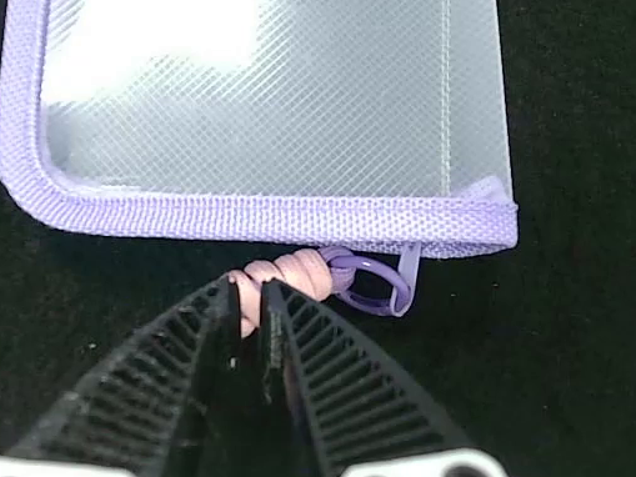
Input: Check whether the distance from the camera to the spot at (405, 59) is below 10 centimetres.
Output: no
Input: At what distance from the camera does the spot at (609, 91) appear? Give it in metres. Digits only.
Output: 0.193
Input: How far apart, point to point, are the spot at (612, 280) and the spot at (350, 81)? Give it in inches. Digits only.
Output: 4.0
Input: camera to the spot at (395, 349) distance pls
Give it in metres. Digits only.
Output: 0.162
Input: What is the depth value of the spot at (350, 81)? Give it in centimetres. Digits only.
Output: 17.1
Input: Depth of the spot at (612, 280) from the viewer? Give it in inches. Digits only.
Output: 7.2
